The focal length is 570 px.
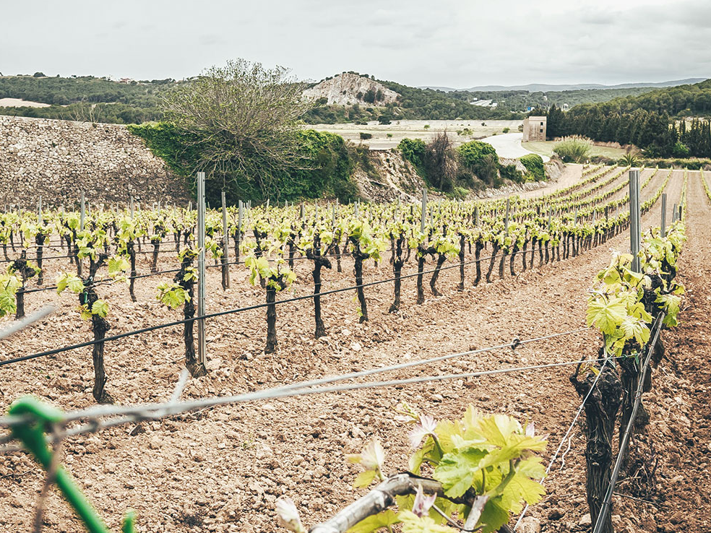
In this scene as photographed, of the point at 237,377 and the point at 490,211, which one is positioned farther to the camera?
the point at 490,211

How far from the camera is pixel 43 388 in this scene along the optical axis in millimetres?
6991

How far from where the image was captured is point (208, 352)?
346 inches

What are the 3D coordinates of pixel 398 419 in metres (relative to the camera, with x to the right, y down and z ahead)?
(0.46, 1.70, 6.40)

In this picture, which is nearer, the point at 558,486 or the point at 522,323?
the point at 558,486

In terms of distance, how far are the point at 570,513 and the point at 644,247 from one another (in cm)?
512

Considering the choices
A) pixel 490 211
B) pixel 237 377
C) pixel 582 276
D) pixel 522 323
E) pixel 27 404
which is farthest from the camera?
pixel 490 211

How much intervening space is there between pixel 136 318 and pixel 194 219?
29.0 ft

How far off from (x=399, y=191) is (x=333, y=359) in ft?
128

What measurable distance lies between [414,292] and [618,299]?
10.0 metres

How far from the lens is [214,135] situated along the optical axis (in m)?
35.8

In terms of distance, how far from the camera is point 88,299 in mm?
6821

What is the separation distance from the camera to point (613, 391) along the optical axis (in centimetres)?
409

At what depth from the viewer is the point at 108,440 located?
6.04m

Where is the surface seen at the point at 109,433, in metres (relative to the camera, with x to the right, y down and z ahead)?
(-2.74, 1.85, 6.19)

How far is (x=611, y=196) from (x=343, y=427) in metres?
53.8

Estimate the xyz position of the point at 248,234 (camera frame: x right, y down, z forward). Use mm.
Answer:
(-3236, -956, 16907)

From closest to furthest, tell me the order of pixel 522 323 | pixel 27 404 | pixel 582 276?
pixel 27 404
pixel 522 323
pixel 582 276

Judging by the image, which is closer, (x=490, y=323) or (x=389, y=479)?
(x=389, y=479)

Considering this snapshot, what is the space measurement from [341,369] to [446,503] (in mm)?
6842

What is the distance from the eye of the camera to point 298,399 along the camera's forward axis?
721 cm

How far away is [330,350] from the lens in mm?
9607

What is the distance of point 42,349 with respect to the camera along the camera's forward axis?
8323 millimetres
